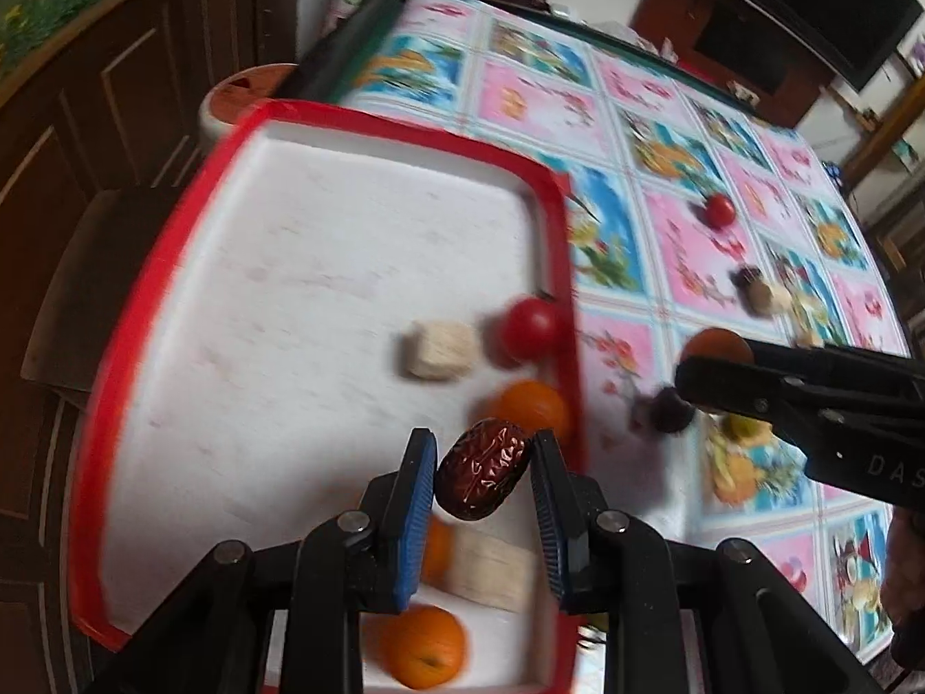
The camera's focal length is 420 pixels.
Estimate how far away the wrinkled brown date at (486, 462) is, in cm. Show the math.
Physical size ≈ 3.2 cm
Endpoints: (448, 513), (516, 424)
Apparent size = sqrt((516 - 448)^2 + (513 - 424)^2) = 112 px
Depth = focal length * physical size / apparent size = 420 * 3.2 / 112 = 12.0 cm
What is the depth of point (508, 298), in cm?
23.4
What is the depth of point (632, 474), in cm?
20.6
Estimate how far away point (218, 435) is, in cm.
15.2
